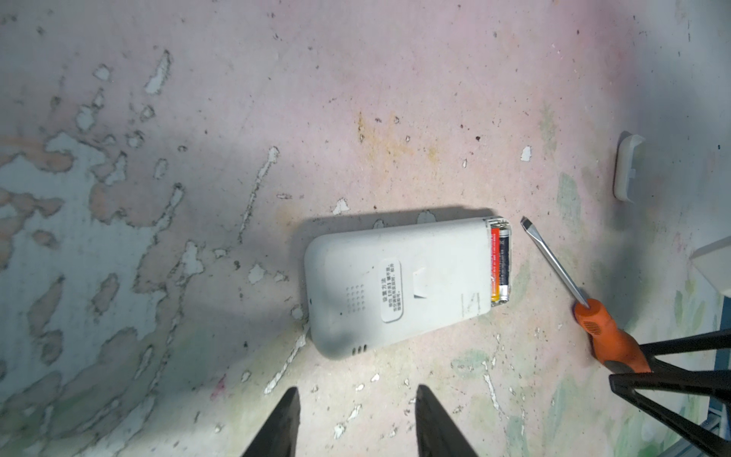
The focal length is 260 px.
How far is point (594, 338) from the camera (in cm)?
22.3
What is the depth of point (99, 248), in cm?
9.0
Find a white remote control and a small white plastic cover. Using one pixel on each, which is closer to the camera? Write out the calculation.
White remote control: pixel (395, 285), depth ≈ 12.6 cm
Small white plastic cover: pixel (626, 168), depth ≈ 23.4 cm
Depths: 12.6 < 23.4
Answer: white remote control
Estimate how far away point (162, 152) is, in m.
0.096
